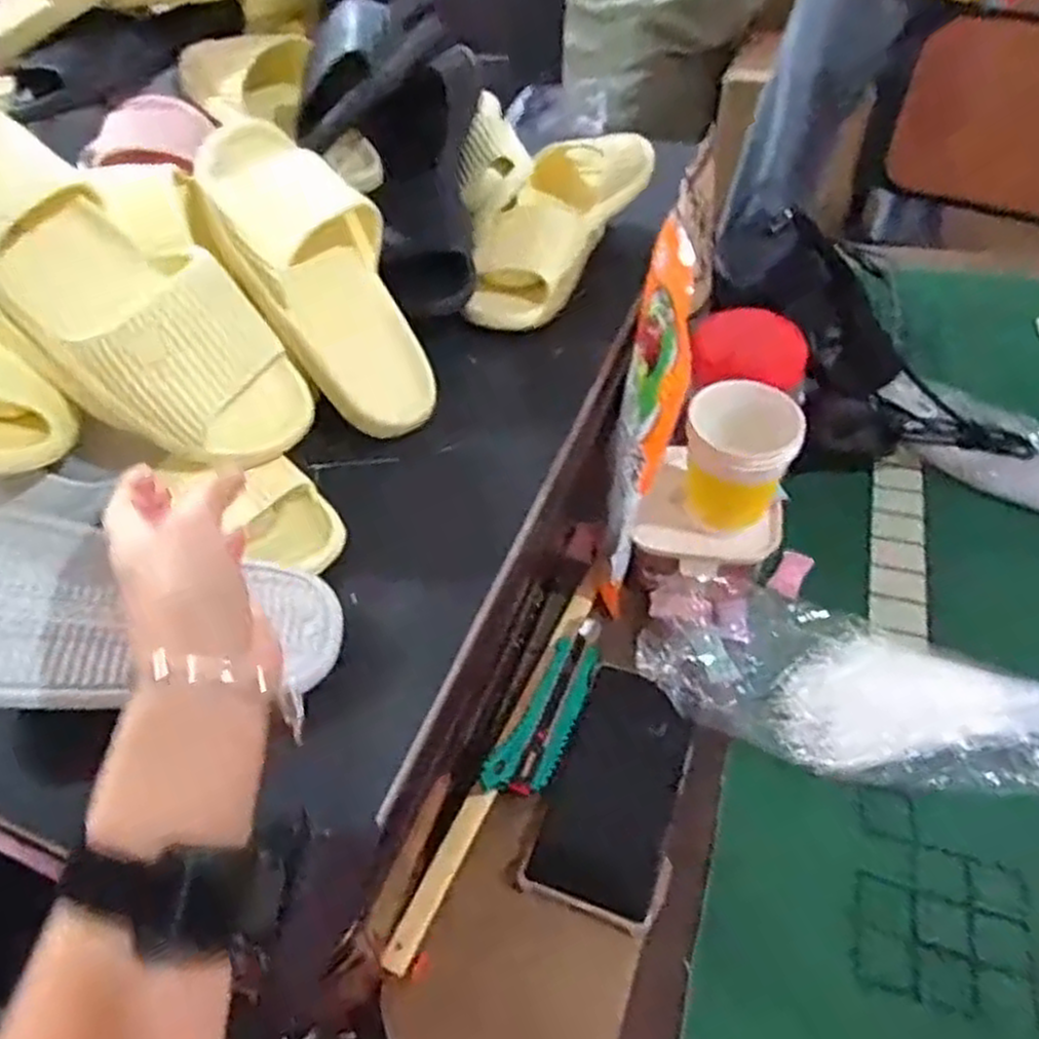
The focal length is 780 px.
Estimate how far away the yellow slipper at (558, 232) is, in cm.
73.4
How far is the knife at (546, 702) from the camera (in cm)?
53.7
